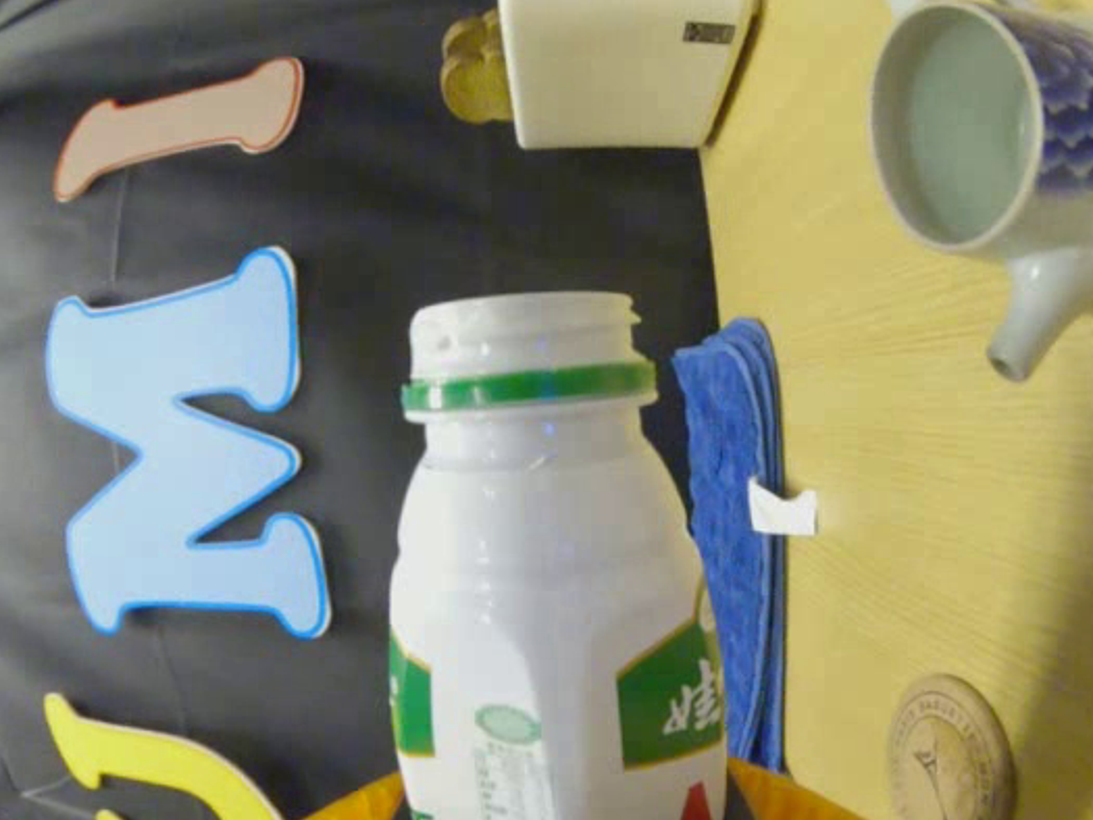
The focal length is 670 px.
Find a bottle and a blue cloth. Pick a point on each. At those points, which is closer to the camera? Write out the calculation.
Bottle: pixel (552, 623), depth ≈ 8.8 cm
Blue cloth: pixel (729, 373), depth ≈ 43.5 cm
Depths: 8.8 < 43.5
Closer to the camera: bottle
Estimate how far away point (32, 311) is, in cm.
55.1
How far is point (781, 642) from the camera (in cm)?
40.4
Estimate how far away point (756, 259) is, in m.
0.41
